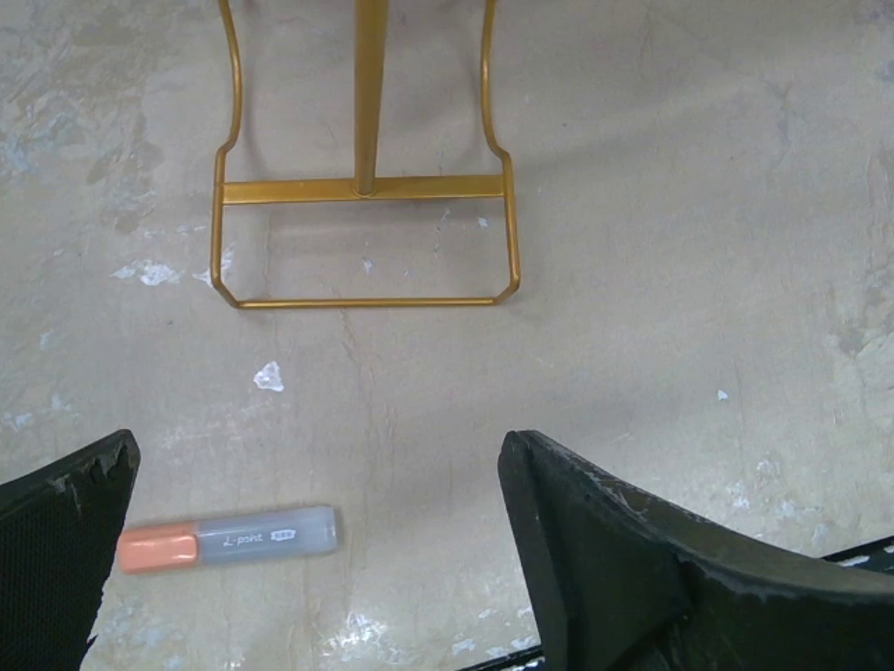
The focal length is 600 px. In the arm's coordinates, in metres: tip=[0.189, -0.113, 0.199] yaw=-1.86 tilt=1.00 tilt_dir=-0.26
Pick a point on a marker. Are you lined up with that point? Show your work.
Marker: pixel (277, 534)
Spot straight below the gripper: (360, 443)
Error right in the picture ≈ -0.043 m
Error up in the picture ≈ -0.047 m
Picture right, in the arm's axes = (cos(yaw), sin(yaw)) = (cos(-1.86), sin(-1.86)) = (-0.285, -0.958)
Picture up, in the arm's axes = (-sin(yaw), cos(yaw)) = (0.958, -0.285)
Move = error right × picture right + error up × picture up = -0.043 × (-0.285, -0.958) + (-0.047) × (0.958, -0.285) = (-0.033, 0.055) m
New position = tip + move = (0.189, -0.113) + (-0.033, 0.055) = (0.156, -0.058) m
Length of the move = √((-0.033)² + 0.055²) = 0.064 m
Lined up (within 0.02 m)? 0.064 ≥ 0.02, so no
